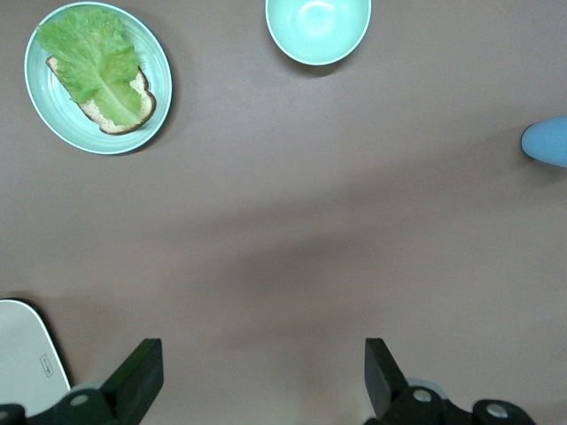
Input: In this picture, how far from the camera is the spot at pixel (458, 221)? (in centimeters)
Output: 55.9
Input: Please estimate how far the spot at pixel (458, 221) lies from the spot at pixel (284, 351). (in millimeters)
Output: 368
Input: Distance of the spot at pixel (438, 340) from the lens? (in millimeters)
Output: 608
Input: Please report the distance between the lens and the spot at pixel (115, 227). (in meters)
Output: 0.547
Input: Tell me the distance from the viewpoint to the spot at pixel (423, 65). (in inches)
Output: 19.8
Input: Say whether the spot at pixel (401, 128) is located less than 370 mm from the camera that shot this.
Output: nope
